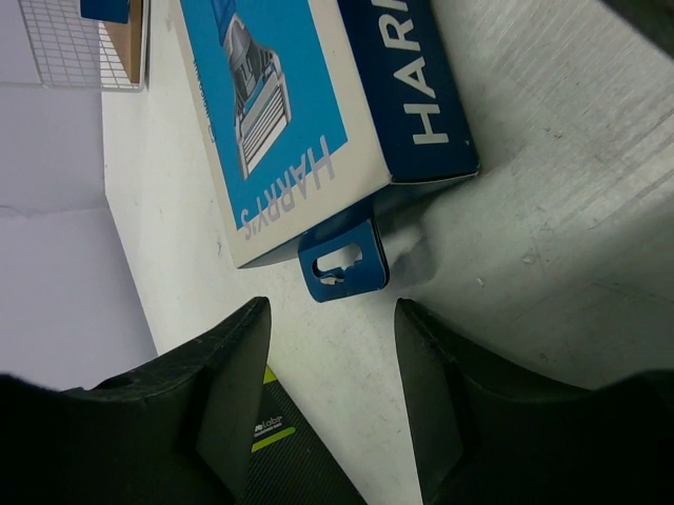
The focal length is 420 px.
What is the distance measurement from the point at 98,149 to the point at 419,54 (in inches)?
28.40

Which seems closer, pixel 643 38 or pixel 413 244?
pixel 643 38

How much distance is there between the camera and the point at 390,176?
9.5 centimetres

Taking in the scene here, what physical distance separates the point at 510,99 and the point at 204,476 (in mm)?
109

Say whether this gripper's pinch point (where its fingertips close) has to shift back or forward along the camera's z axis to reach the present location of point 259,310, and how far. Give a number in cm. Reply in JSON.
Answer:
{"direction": "back", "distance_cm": 1.9}

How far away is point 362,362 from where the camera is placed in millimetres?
181

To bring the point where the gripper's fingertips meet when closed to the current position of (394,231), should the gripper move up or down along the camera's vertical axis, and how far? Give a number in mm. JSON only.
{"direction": "up", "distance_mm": 26}

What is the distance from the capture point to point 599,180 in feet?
0.297

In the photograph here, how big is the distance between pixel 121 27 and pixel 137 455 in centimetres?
42.1

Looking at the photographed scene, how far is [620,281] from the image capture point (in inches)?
3.57

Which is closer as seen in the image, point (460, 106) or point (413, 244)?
point (460, 106)

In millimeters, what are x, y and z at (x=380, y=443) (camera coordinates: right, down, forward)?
(20, 85, 181)

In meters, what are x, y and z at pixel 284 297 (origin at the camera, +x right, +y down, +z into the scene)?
(-0.028, 0.026, 0.231)

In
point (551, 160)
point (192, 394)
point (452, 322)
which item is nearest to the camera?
point (192, 394)

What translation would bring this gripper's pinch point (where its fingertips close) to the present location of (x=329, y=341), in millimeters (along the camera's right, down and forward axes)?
(0, 25, 52)

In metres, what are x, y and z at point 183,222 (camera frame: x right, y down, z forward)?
(-0.136, -0.026, 0.372)

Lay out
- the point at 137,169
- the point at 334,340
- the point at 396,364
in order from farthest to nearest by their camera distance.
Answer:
the point at 137,169 > the point at 334,340 > the point at 396,364

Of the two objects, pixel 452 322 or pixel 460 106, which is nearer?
pixel 460 106

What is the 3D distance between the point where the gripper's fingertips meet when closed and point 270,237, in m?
0.032

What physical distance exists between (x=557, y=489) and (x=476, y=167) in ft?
0.272

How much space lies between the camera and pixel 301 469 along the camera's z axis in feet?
0.694

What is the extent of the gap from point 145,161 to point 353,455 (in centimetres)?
38.5

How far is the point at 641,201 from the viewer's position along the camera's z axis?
85 millimetres

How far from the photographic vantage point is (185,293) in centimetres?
41.3

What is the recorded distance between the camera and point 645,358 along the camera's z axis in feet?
0.294

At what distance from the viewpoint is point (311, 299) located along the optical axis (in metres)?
0.208

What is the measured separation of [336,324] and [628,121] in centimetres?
13.8
